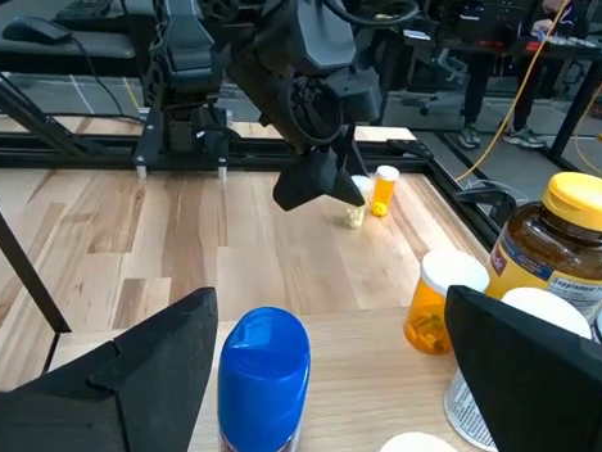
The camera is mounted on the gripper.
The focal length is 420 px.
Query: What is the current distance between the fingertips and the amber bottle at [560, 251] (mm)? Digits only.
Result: 200
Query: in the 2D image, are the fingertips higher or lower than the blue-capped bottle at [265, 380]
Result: higher
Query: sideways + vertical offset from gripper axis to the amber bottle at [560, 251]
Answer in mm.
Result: 145 to the right / 42 down
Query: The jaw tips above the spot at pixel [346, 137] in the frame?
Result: no
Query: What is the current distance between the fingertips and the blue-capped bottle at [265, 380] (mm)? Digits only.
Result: 78
